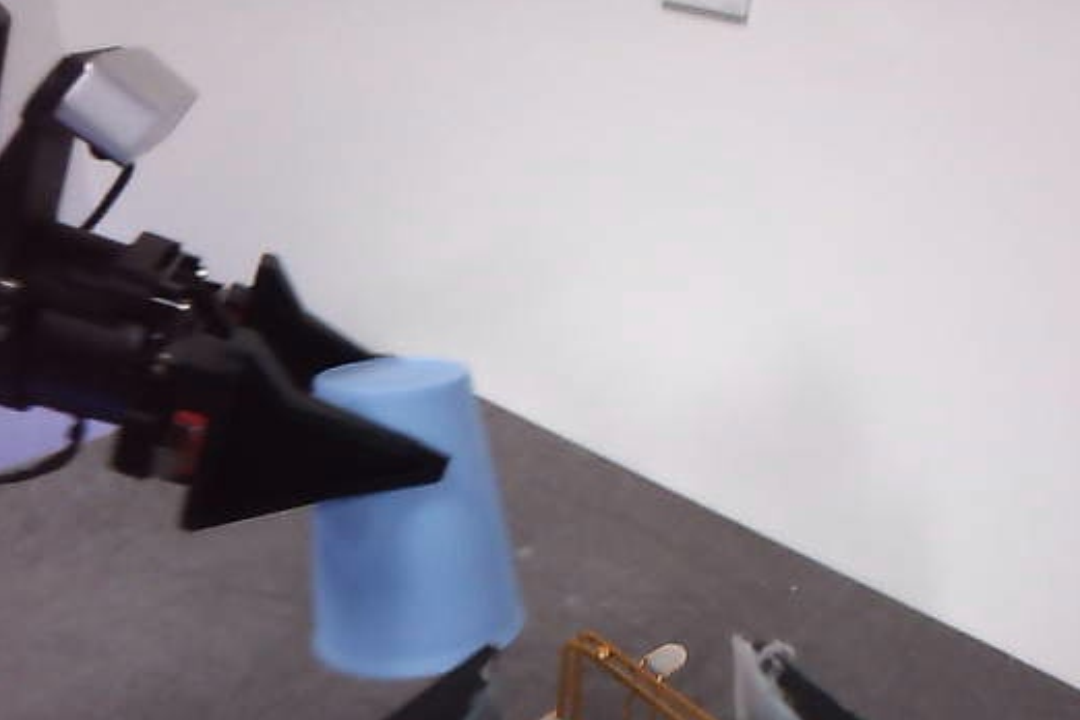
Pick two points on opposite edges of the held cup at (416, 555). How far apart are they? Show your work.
Real size ≈ 12.5 cm
Edges: (416, 358), (416, 677)
Size in pixels = 677 - 358 = 319 px
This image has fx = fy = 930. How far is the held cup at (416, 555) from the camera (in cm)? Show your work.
Depth = focal length · real size / size in pixels = 930 · 12.5 / 319 = 36.4 cm
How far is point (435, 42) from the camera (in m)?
0.949
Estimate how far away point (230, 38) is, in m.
1.105
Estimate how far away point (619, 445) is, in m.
1.024
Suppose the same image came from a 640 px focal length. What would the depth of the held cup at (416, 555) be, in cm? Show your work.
Depth = focal length · real size / size in pixels = 640 · 12.5 / 319 = 25.1 cm
